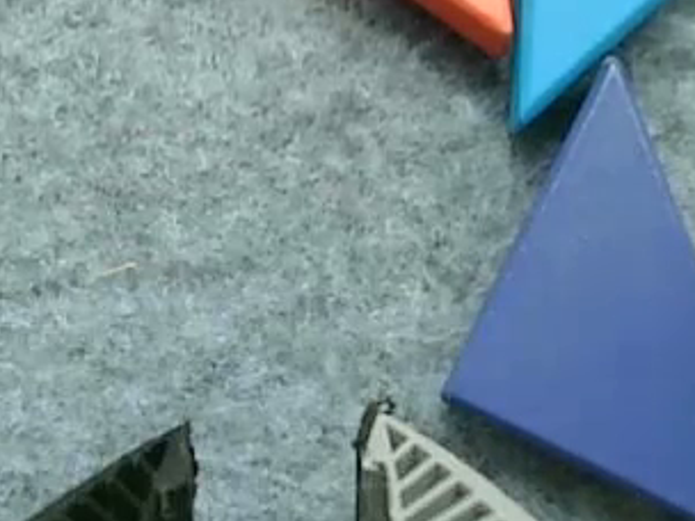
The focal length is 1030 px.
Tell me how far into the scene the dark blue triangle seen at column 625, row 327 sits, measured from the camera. 0.127 m
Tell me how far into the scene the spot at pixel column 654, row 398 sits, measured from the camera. 0.126 m
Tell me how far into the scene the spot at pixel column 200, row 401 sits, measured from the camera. 0.138 m
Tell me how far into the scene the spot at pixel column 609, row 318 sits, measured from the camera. 0.128 m
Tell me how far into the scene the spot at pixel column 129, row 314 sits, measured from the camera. 0.140 m
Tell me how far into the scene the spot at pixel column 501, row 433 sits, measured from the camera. 0.136 m
